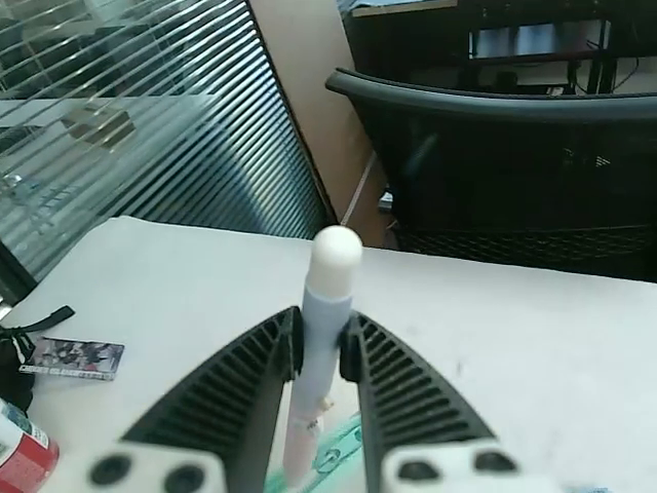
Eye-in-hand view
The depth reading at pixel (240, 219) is 43.6 in.
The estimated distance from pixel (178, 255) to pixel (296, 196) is 26.1 in.
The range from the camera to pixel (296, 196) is 51.4 in.
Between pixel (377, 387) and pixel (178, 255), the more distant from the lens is pixel (178, 255).
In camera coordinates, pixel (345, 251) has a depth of 4.8 in.
